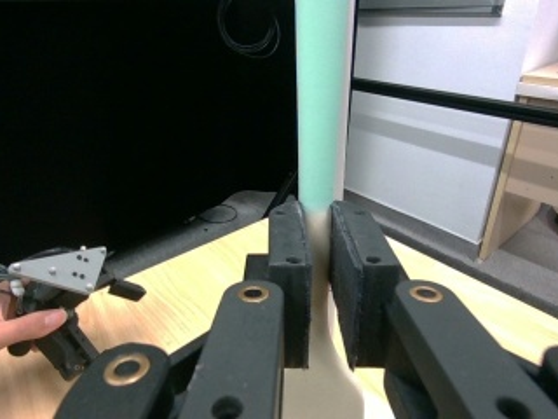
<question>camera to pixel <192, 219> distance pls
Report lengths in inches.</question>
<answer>I'd estimate 76.0in.</answer>
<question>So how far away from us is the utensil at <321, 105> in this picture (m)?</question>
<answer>Roughly 0.086m from the viewpoint.</answer>
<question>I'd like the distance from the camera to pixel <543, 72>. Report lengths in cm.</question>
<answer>About 124.5cm.</answer>
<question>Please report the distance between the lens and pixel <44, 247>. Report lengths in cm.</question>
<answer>Maybe 138.4cm.</answer>
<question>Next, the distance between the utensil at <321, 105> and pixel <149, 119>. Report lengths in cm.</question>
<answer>That's roughly 150.3cm.</answer>
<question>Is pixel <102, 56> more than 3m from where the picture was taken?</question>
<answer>no</answer>
